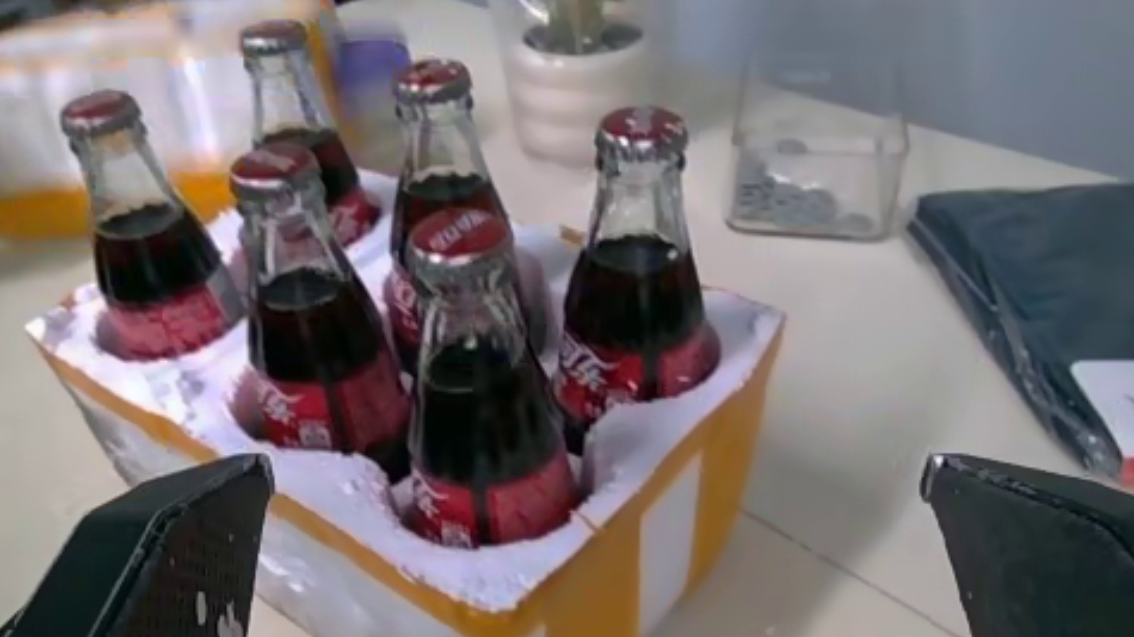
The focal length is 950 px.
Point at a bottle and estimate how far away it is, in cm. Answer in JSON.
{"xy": [168, 285], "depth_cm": 35.8}
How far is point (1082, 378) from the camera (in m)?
0.413
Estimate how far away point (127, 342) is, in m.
0.371
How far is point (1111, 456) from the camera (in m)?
0.384
